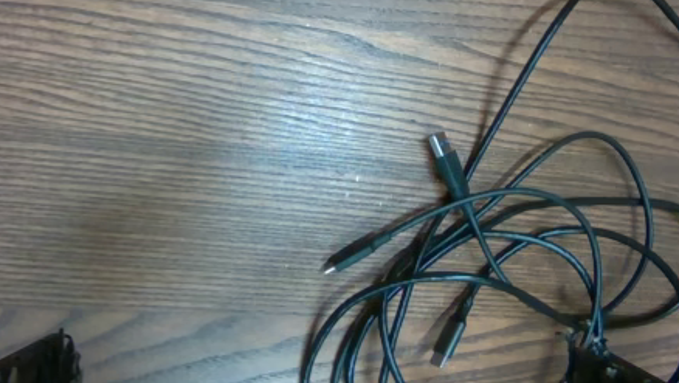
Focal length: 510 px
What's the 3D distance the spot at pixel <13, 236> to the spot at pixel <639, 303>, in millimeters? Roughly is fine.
372
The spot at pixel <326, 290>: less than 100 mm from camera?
Nope
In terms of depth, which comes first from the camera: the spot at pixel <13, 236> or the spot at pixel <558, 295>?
spot at pixel <13, 236>
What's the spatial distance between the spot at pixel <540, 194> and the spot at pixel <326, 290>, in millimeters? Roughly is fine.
137
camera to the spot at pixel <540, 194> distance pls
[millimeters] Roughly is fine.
298
